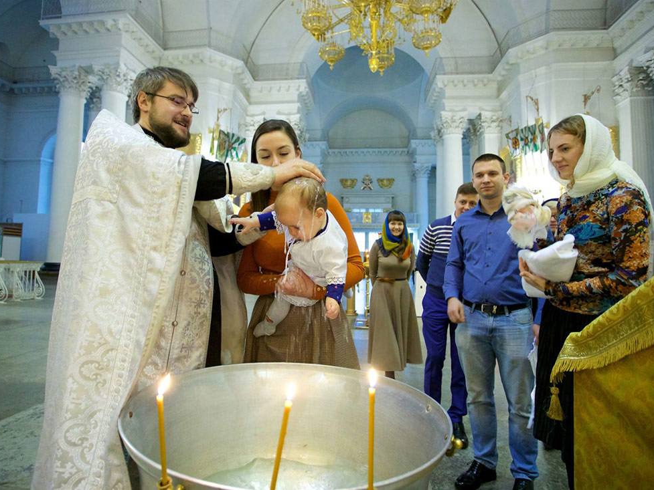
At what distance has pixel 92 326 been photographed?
44.9 inches

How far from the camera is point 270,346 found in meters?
1.62

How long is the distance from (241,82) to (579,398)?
41.4 ft

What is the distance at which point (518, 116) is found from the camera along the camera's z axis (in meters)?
10.5

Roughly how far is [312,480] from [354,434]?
159mm

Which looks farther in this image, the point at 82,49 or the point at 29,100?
the point at 29,100

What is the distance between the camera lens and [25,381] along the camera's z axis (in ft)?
10.6

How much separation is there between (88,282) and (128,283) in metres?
0.11

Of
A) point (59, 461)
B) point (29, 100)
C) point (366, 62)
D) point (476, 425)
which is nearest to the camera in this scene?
point (59, 461)

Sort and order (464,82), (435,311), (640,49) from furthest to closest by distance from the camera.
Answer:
(464,82) > (640,49) > (435,311)

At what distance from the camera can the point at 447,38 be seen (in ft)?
39.5

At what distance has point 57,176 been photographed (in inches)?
379

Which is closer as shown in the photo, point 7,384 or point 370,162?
point 7,384

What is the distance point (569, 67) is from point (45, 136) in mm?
18724

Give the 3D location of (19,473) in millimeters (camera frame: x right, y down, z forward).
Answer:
(-1367, 1019, 1780)

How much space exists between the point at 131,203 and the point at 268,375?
0.67 metres

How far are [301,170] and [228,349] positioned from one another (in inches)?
29.9

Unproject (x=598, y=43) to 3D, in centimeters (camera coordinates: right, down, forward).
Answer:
(655, -485, 956)

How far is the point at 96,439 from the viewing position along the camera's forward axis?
3.58ft

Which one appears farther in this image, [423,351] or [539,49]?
[539,49]

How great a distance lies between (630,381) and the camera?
1.03 meters

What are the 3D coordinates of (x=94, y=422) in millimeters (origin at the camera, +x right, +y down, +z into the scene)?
(-640, 490, 1099)

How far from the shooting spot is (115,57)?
9.34 meters
